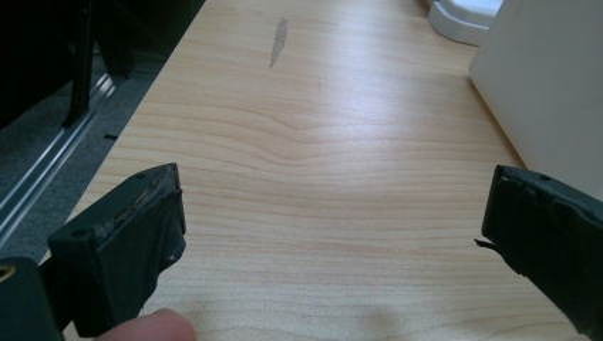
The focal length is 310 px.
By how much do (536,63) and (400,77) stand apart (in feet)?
0.30

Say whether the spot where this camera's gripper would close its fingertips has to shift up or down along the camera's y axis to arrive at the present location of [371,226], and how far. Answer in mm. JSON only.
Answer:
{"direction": "down", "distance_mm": 26}

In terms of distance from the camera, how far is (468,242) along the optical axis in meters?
0.15

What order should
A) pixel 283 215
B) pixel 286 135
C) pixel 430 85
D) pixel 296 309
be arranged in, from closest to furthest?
pixel 296 309, pixel 283 215, pixel 286 135, pixel 430 85

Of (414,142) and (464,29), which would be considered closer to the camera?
(414,142)

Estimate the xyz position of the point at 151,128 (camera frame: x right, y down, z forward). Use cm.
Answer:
(-8.6, -2.4, 17.7)

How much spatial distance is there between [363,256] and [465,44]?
0.930 ft

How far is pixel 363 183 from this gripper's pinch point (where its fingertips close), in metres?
0.06

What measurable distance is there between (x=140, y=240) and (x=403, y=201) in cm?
13.3

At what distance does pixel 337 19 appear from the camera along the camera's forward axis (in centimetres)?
31.9

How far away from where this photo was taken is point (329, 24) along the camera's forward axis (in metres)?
0.31

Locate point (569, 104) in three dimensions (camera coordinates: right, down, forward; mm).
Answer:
(146, -36, 167)

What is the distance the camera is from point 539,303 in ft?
0.45

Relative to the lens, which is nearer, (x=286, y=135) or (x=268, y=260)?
(x=268, y=260)

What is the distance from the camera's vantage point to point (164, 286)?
0.397ft

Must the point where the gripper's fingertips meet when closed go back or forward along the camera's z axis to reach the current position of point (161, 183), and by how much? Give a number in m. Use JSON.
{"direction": "back", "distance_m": 0.034}

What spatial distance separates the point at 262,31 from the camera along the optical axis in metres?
0.28

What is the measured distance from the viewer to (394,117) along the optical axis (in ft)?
0.71

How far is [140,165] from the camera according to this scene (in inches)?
6.22

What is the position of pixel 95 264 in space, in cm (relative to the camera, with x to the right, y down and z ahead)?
(-3.7, 1.7, 5.5)

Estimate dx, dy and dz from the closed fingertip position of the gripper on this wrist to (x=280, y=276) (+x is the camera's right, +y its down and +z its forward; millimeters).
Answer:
(-19, 42, 18)

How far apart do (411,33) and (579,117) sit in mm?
199

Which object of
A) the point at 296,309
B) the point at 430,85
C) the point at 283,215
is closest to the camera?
the point at 296,309

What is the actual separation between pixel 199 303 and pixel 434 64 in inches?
10.65

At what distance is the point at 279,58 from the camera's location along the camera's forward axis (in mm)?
248

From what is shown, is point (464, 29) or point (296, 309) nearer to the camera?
point (296, 309)

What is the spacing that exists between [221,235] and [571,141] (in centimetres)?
18.8
